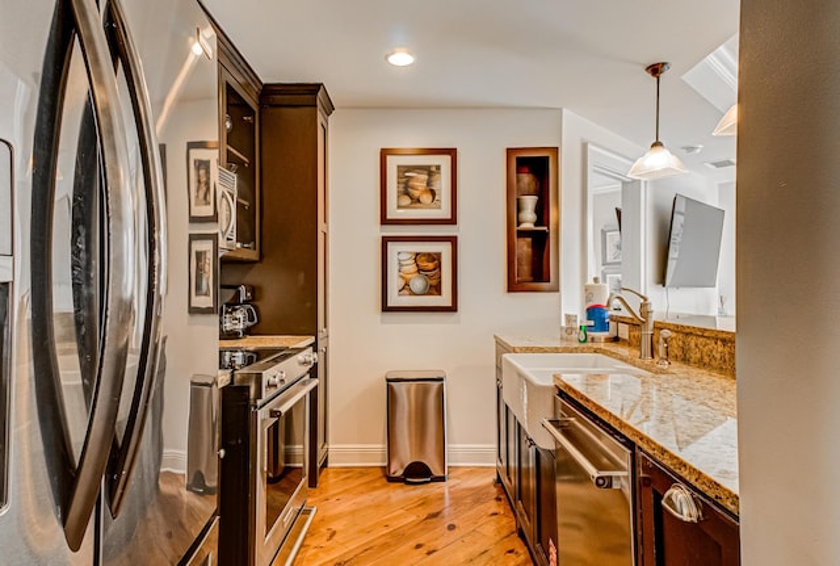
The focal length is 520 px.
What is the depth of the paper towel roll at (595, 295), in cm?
320.3
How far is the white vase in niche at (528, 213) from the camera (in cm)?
368.6
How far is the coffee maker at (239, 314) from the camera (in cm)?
315.8
